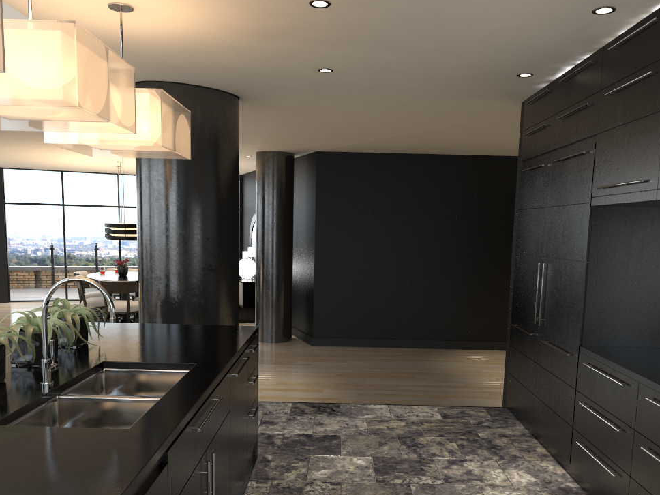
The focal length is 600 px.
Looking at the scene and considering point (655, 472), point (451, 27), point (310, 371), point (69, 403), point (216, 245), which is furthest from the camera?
point (310, 371)

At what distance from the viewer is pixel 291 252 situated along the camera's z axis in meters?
8.85

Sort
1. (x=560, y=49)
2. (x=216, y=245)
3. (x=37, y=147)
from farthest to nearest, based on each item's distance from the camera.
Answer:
(x=37, y=147) → (x=216, y=245) → (x=560, y=49)

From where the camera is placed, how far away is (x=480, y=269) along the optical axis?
335 inches

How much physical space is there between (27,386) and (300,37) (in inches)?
91.3

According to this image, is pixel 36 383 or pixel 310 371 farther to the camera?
pixel 310 371

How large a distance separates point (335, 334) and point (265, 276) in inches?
51.4

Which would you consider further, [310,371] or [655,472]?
[310,371]

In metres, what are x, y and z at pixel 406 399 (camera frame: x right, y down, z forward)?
(0.77, 1.52, 5.90)

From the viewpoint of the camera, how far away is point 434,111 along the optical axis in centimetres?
550

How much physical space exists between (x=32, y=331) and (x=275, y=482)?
5.21ft

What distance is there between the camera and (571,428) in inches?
140

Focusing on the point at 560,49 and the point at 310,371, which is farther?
the point at 310,371

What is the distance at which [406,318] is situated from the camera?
855cm

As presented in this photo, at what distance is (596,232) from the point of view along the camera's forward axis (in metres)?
3.48

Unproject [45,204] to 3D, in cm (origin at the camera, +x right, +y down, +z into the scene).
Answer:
(-591, -88, 1272)

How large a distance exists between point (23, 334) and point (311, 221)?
6.23m

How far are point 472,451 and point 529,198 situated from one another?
6.40 ft

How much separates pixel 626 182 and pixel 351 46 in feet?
5.57

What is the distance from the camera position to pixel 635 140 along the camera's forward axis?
3.00 m

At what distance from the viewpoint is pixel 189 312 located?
4750 millimetres

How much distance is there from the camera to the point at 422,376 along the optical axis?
6870 millimetres

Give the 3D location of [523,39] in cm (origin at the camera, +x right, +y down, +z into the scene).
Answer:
(106, -113, 342)
